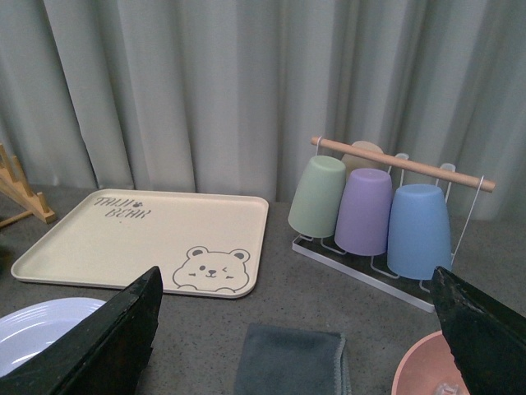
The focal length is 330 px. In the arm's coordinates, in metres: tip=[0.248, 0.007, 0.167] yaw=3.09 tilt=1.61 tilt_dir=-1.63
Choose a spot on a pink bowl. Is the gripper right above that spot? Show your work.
Pink bowl: at (419, 378)
Spot straight below the gripper: below the image
Offset right in the image: about 0.132 m
Offset up in the image: about 0.110 m
Image right, in the arm's axes = (cos(yaw), sin(yaw)) = (cos(3.09), sin(3.09)) = (-0.999, 0.052)
Image up, in the arm's axes = (-sin(yaw), cos(yaw)) = (-0.052, -0.999)
Move = offset right * image right + offset up * image up = 0.132 * (-0.999, 0.052) + 0.110 * (-0.052, -0.999) = (-0.138, -0.103) m
New position = tip + move = (0.248, 0.007) + (-0.138, -0.103) = (0.110, -0.096) m
Length of the move = sqrt((-0.138)^2 + (-0.103)^2) = 0.172 m
Lined up (within 0.02 m)? 0.172 >= 0.02, so no
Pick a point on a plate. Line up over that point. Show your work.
Plate: at (29, 329)
Spot straight below the gripper: below the image
Offset right in the image: about -0.295 m
Offset up in the image: about 0.198 m
Image right, in the arm's axes = (cos(yaw), sin(yaw)) = (cos(3.09), sin(3.09)) = (-0.999, 0.052)
Image up, in the arm's axes = (-sin(yaw), cos(yaw)) = (-0.052, -0.999)
Move = offset right * image right + offset up * image up = -0.295 * (-0.999, 0.052) + 0.198 * (-0.052, -0.999) = (0.284, -0.213) m
New position = tip + move = (0.248, 0.007) + (0.284, -0.213) = (0.532, -0.206) m
Length of the move = sqrt(0.284^2 + (-0.213)^2) = 0.355 m
Lined up to begin with (within 0.02 m)? 0.355 >= 0.02, so no
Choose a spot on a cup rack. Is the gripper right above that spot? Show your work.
Cup rack: at (371, 271)
Spot straight below the gripper: below the image
Offset right in the image: about 0.150 m
Offset up in the image: about 0.308 m
Image right, in the arm's axes = (cos(yaw), sin(yaw)) = (cos(3.09), sin(3.09)) = (-0.999, 0.052)
Image up, in the arm's axes = (-sin(yaw), cos(yaw)) = (-0.052, -0.999)
Move = offset right * image right + offset up * image up = 0.150 * (-0.999, 0.052) + 0.308 * (-0.052, -0.999) = (-0.166, -0.300) m
New position = tip + move = (0.248, 0.007) + (-0.166, -0.300) = (0.082, -0.293) m
Length of the move = sqrt((-0.166)^2 + (-0.300)^2) = 0.343 m
Lined up (within 0.02 m)? 0.343 >= 0.02, so no
